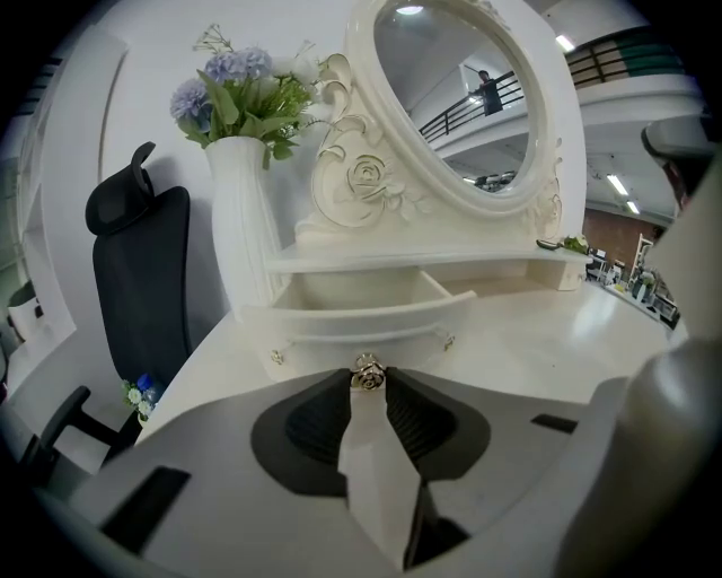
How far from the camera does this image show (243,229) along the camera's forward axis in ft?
0.550

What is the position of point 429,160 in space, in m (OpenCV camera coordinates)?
(0.105, -0.207, 0.227)

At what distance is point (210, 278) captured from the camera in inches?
11.25

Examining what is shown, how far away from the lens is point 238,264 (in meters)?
0.177

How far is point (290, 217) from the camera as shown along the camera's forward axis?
0.816 ft

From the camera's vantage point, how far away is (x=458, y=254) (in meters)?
0.174

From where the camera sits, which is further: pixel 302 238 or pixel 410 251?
pixel 302 238

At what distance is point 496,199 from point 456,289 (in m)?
0.209

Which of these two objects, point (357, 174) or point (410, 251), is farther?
point (357, 174)

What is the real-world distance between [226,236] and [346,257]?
152mm

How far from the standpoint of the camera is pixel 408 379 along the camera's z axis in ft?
0.271

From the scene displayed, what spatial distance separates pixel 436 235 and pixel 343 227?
16.9 cm

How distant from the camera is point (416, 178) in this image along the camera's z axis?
247mm

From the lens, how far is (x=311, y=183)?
0.738 feet

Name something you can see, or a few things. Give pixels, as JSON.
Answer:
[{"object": "black chair", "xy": [137, 282]}]

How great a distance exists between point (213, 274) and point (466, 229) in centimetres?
52.4

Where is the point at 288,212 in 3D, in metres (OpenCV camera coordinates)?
(-0.121, -0.120, 0.244)

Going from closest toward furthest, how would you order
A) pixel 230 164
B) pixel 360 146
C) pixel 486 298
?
1. pixel 230 164
2. pixel 360 146
3. pixel 486 298
